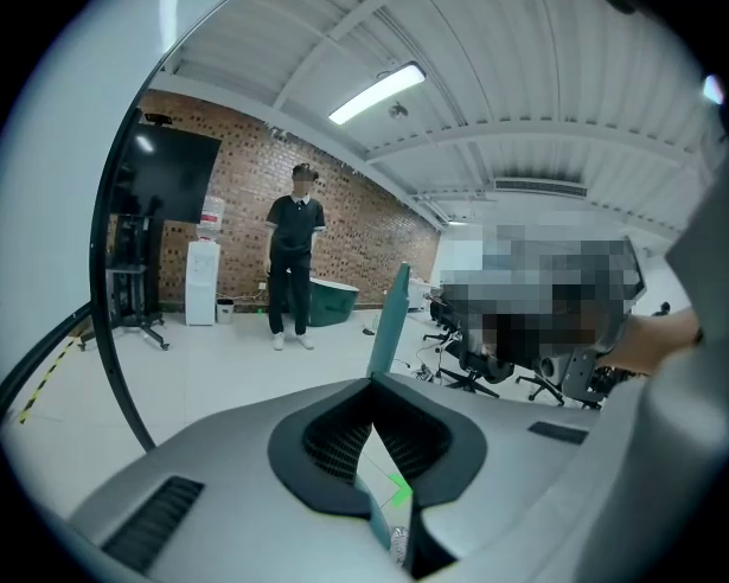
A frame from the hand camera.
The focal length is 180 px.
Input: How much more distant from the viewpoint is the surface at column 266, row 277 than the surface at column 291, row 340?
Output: 35 cm
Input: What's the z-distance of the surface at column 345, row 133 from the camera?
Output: 194 cm
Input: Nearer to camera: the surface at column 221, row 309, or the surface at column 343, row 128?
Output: The surface at column 221, row 309
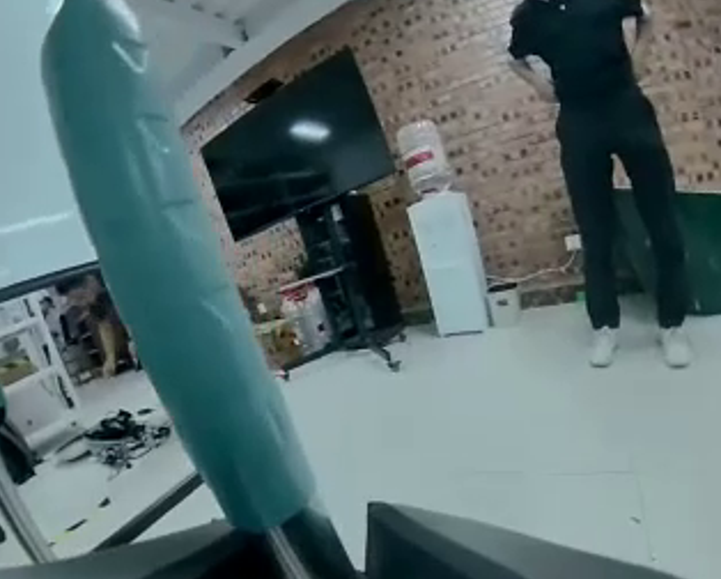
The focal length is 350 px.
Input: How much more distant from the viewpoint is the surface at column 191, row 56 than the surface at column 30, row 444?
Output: 65 cm
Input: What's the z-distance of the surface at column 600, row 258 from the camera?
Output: 116 cm
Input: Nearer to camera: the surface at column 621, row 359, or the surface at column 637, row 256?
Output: The surface at column 621, row 359
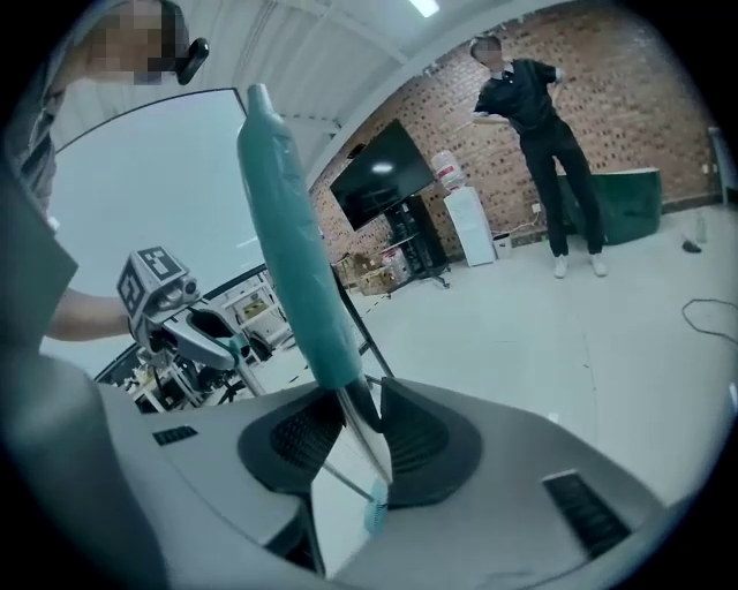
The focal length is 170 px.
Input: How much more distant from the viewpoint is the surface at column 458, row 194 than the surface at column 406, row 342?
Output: 26 cm
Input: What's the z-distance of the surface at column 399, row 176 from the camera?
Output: 137 cm
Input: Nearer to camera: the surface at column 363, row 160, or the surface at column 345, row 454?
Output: The surface at column 345, row 454
